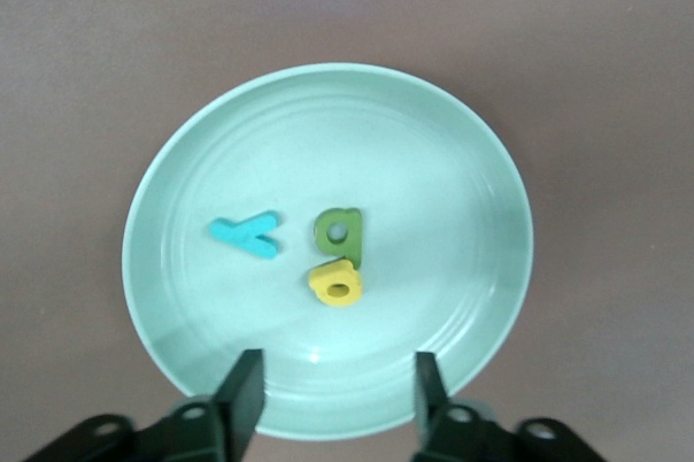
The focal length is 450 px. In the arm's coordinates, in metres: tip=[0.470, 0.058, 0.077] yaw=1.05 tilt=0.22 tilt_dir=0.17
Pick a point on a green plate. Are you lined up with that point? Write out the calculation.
Green plate: pixel (437, 166)
Spot straight below the gripper: (328, 287)
Error right in the picture ~ 0.057 m
Error up in the picture ~ 0.063 m
Picture right, in the arm's axes = (cos(yaw), sin(yaw)) = (cos(1.05), sin(1.05)) = (0.498, 0.867)
Picture up, in the arm's axes = (-sin(yaw), cos(yaw)) = (-0.867, 0.498)
Move = error right * picture right + error up * picture up = 0.057 * (0.498, 0.867) + 0.063 * (-0.867, 0.498) = (-0.026, 0.081) m
Target = tip + move = (0.470, 0.058) + (-0.026, 0.081) = (0.444, 0.139) m
Distance to move = sqrt((-0.026)**2 + 0.081**2) = 0.085 m
Lined up (within 0.02 m)? 0.085 >= 0.02, so no
